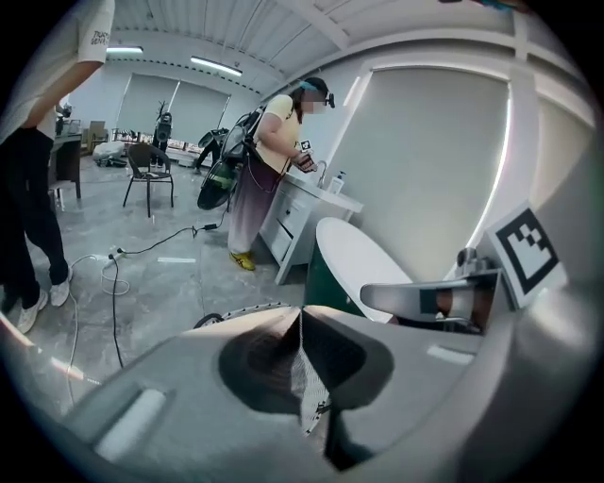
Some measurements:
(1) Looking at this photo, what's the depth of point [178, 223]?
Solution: 1200 mm.
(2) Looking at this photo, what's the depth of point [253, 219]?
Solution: 939 mm.
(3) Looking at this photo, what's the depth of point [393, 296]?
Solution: 110 mm.
